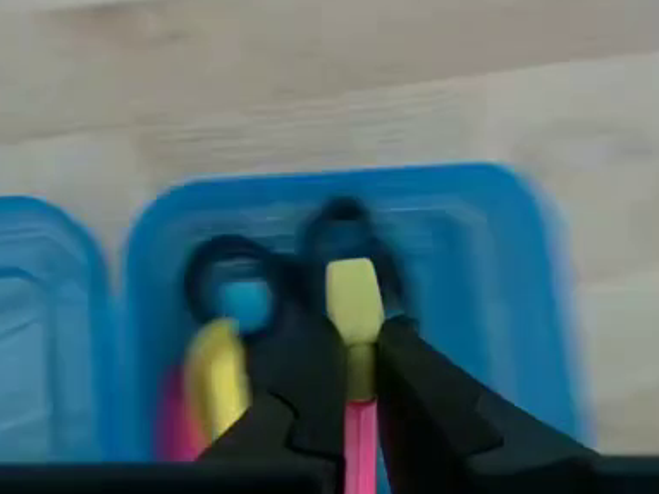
Give me the range from the camera to the spot at (427, 30). Use millimetres.
About 238 mm.

Give me the range from the camera to the spot at (329, 195). Use millimetres.
About 209 mm.

Give me the range from the camera to the spot at (542, 279). Use millimetres.
About 220 mm.

Give me the range from the camera to the spot at (622, 100). Use millimetres.
About 260 mm.

Give me the range from the camera to the spot at (73, 339). Use millimetres.
About 188 mm.

Give me the range from the camera to the spot at (133, 171). Use millimetres.
About 200 mm.

Say the depth of the spot at (513, 438). Use millimetres.
About 63 mm.

Quick check: how far is the spot at (622, 100) from the spot at (133, 171)? Use millimetres.
About 217 mm.

